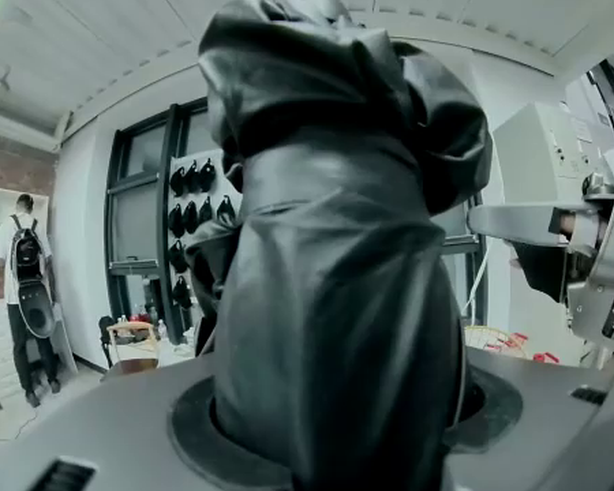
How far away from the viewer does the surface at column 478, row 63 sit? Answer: Roughly 907 mm from the viewpoint.
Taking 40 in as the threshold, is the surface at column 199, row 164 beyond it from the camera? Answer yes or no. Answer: Yes.
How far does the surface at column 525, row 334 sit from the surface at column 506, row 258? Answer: 508 mm or so.
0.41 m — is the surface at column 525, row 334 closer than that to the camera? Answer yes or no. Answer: No.
